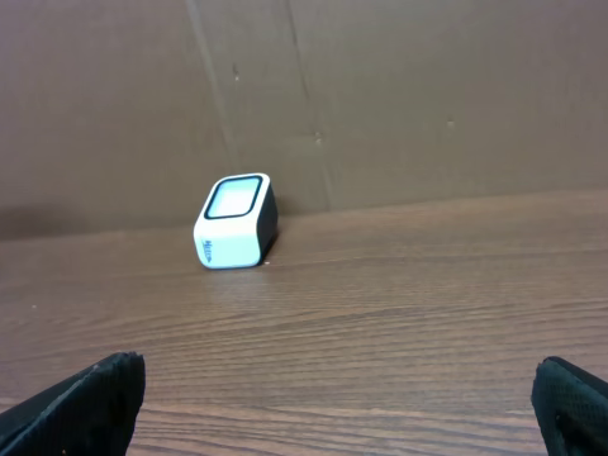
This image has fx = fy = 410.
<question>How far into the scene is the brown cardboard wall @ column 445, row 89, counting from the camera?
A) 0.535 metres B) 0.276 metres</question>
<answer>A)</answer>
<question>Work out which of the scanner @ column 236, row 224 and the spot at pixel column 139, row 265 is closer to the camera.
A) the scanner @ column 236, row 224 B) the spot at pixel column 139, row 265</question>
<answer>A)</answer>
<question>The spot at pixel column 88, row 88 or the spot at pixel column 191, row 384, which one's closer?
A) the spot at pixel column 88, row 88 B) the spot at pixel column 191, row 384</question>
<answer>B)</answer>
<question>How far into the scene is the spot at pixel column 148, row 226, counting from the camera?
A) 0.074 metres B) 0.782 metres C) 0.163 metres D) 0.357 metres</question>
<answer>B)</answer>
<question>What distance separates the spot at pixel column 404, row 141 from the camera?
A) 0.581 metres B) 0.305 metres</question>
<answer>A)</answer>
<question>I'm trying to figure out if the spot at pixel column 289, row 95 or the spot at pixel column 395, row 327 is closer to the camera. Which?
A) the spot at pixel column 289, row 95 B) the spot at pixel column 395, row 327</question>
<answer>B)</answer>
